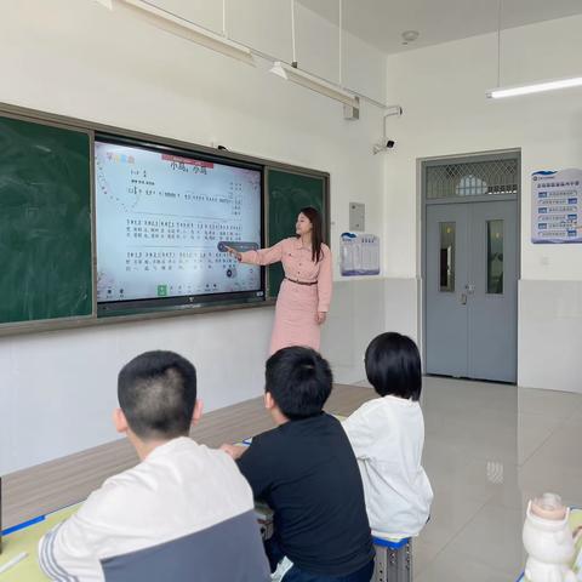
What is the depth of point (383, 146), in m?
7.043
